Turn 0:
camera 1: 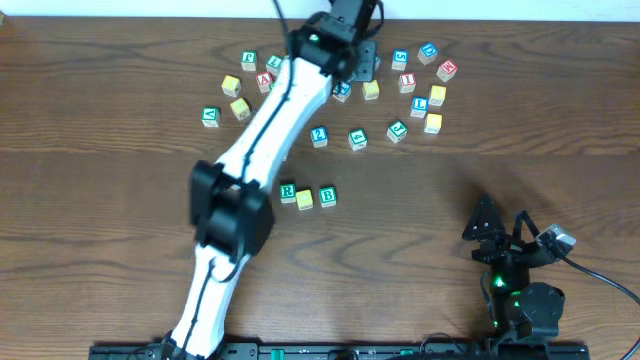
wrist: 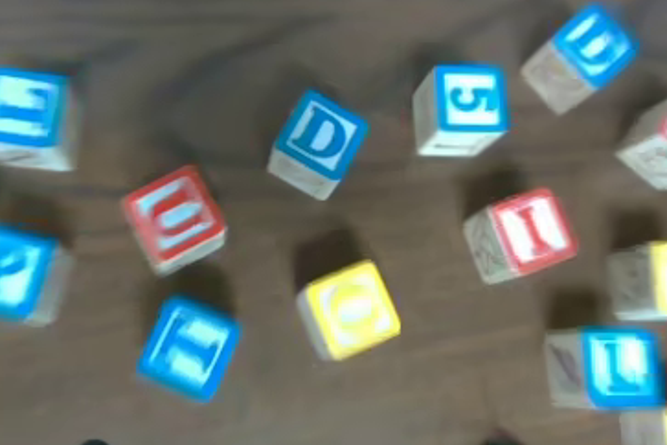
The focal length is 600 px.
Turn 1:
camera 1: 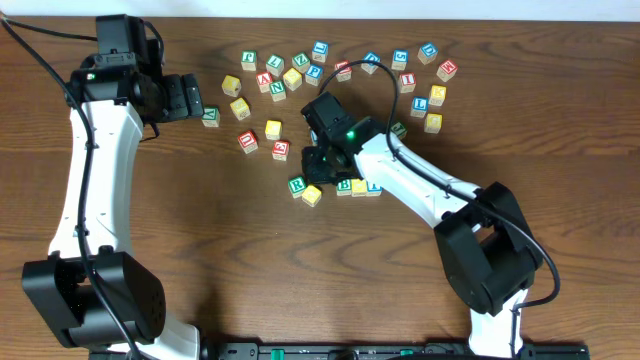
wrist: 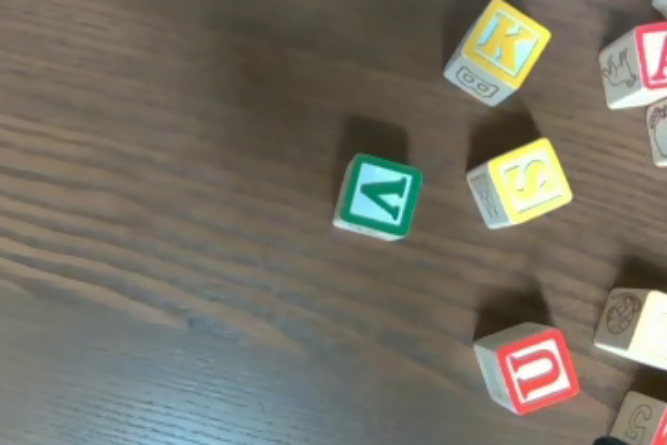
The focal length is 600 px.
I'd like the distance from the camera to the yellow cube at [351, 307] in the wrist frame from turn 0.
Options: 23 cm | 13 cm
23 cm
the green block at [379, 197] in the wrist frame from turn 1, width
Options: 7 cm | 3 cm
3 cm
